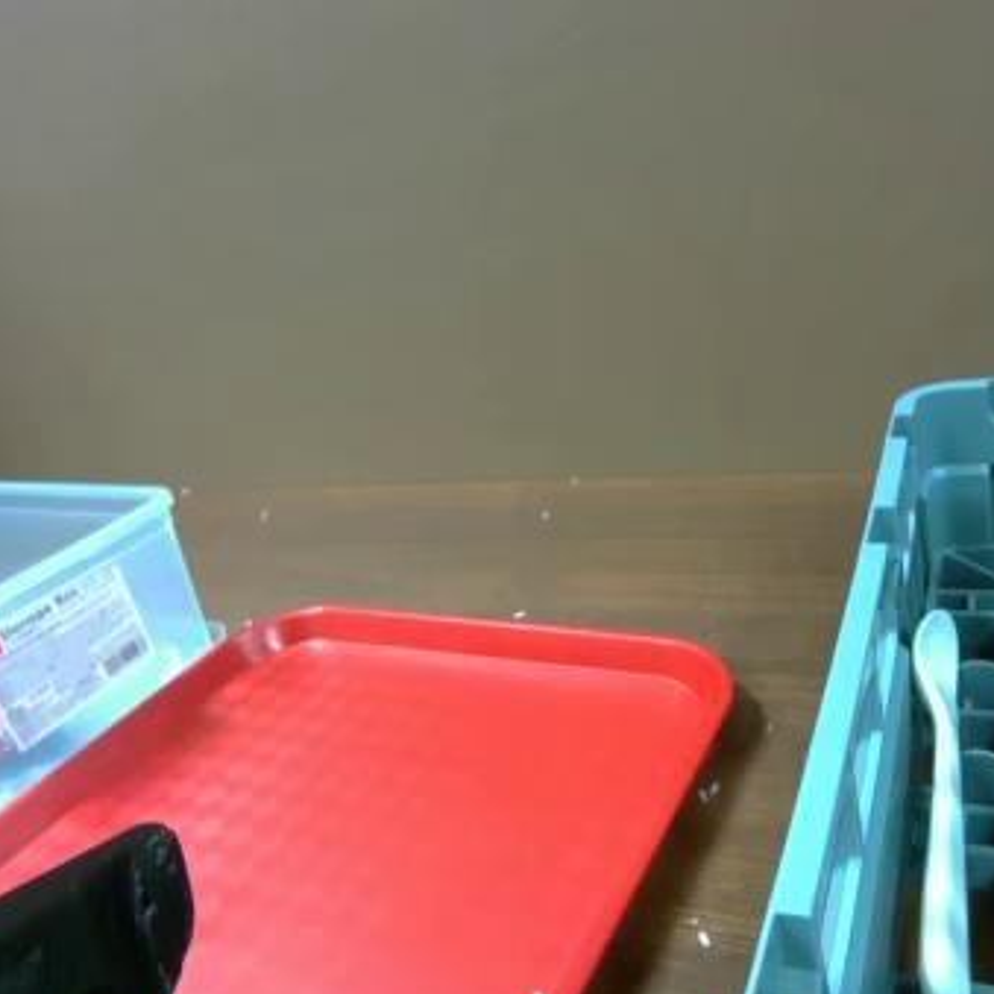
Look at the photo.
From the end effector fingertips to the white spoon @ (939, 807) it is 21.9 centimetres.
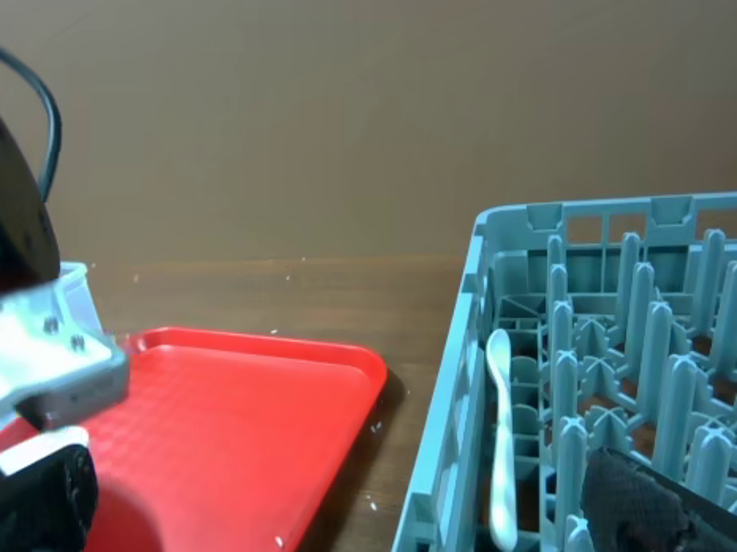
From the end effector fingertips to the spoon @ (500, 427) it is 22.3 centimetres.
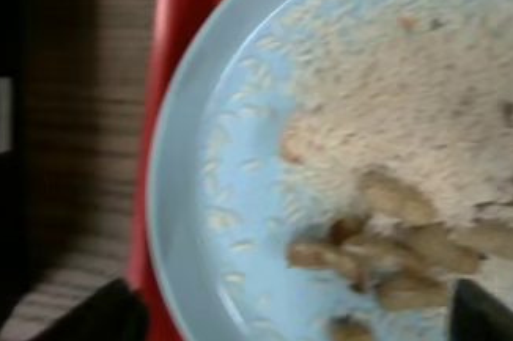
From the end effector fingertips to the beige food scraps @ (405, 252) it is 7.7 centimetres.
